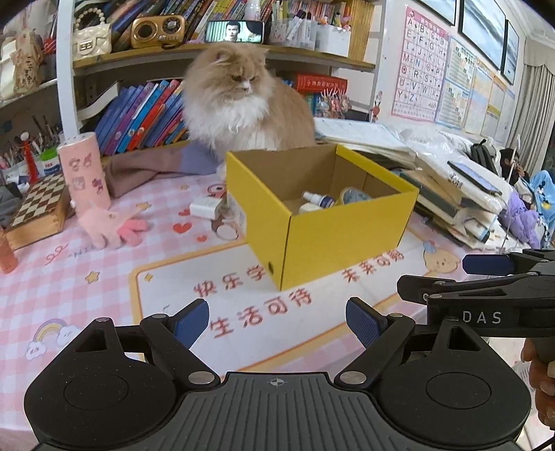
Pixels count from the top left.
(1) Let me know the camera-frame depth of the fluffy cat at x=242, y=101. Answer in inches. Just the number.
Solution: 17.4
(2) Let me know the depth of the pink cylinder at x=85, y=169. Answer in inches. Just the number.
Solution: 14.6
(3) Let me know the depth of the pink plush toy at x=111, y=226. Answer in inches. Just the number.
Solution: 15.4
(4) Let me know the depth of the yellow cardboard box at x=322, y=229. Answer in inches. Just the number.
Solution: 11.7
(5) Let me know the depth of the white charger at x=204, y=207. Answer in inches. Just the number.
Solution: 17.3
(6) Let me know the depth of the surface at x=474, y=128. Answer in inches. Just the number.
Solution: 66.4
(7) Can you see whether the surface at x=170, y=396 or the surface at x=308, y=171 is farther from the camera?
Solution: surface at x=308, y=171
